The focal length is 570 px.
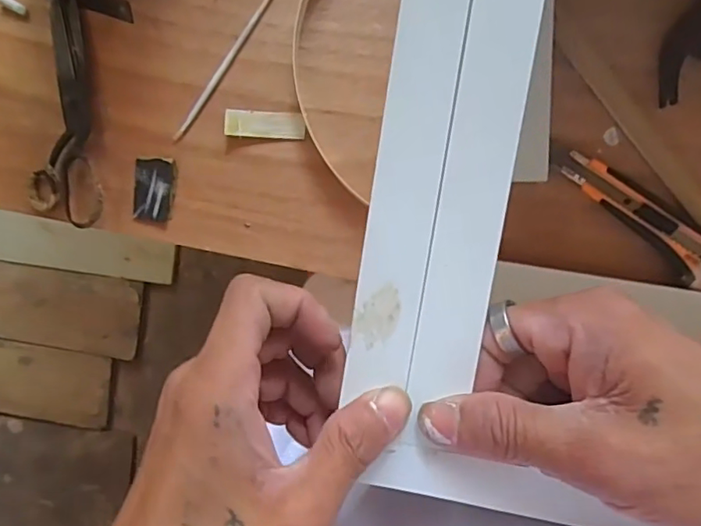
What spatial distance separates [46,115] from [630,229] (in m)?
0.532

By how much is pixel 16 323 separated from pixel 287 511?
1.318 m

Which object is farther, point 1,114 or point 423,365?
point 1,114

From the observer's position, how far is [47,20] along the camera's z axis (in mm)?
507

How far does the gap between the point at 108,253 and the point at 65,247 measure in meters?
0.089

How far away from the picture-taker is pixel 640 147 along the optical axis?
485 mm

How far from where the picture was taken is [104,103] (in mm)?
509

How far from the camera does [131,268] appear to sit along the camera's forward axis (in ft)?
3.970

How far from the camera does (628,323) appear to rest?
176 millimetres

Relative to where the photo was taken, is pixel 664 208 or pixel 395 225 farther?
pixel 664 208

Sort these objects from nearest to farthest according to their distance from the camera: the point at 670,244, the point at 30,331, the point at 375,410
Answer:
the point at 375,410 → the point at 670,244 → the point at 30,331

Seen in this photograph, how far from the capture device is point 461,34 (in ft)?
0.634

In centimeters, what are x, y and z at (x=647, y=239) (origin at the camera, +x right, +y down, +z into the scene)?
(23.9, -1.9, 47.7)

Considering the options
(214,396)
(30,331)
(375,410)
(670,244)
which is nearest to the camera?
(214,396)

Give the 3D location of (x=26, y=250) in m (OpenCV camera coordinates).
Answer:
(-0.699, -0.028, 1.169)

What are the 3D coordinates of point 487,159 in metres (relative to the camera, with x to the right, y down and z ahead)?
(0.046, -0.035, 0.197)

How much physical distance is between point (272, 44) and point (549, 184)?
0.874 ft

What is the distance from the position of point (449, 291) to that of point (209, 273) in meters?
1.108

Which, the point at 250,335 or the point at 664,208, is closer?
the point at 250,335

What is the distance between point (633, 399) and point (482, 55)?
0.117m

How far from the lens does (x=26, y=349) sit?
1.265 m

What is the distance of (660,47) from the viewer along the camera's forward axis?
1.537ft

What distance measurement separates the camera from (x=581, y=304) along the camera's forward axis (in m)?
0.186
